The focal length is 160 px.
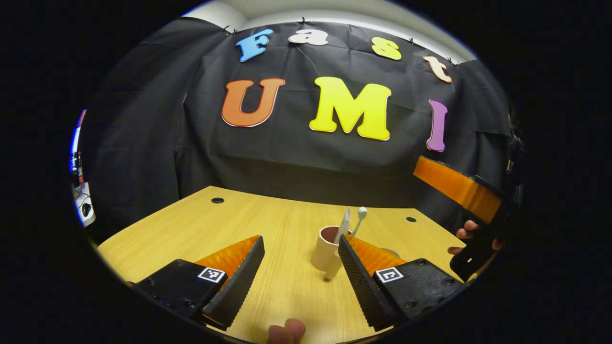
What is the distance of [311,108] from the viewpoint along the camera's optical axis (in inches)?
22.82

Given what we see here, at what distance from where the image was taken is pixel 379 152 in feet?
1.95

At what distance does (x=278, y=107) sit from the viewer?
0.59 meters

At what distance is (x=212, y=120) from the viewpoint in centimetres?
58.2

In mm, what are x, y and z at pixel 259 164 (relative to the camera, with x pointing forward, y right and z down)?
(622, -186, -55)

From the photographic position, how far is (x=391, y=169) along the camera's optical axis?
23.54 inches

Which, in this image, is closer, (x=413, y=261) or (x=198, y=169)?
(x=413, y=261)

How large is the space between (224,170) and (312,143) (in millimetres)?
415

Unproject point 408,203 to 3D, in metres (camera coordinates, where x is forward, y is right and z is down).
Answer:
(0.616, 0.512, 0.158)

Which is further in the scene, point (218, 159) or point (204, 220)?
point (218, 159)

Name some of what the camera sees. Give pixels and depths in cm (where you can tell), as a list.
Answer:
- toothbrush [361,216]
- cup [326,247]: 24.2 cm
- wooden desktop [267,224]: 40.1 cm

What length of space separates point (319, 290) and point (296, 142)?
56.2 cm

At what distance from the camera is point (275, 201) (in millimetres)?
571

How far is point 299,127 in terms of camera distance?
59.4cm

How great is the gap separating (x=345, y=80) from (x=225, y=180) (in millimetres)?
753

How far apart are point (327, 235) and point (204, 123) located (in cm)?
72.0

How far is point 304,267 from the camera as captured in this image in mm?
252

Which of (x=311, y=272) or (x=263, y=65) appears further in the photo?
(x=263, y=65)
